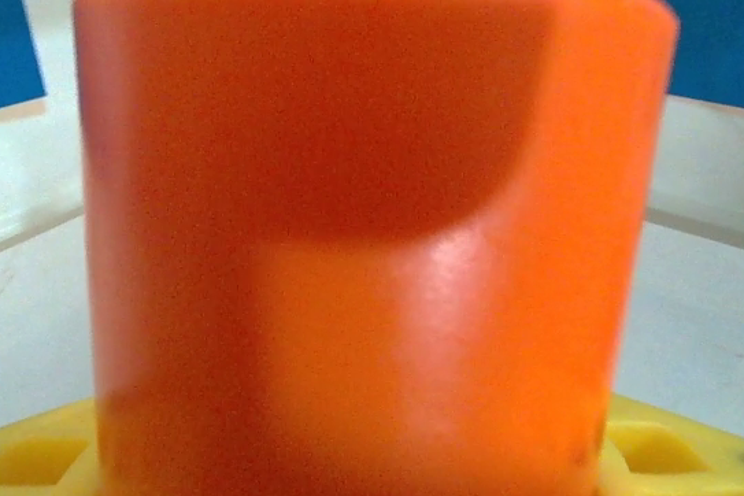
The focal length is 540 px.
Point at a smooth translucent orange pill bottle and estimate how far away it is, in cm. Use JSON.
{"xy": [373, 92], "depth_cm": 4.4}
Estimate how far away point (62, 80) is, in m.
0.537
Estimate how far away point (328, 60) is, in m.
0.044
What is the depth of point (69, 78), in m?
0.544
